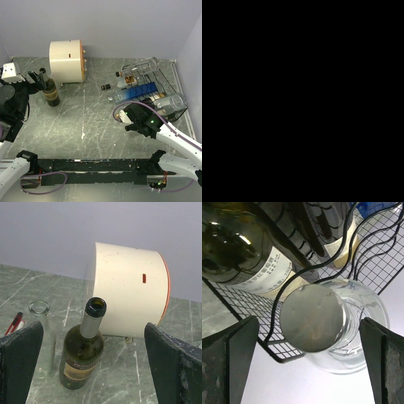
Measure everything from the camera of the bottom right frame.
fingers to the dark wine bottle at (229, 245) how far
Approx. 7.9 cm
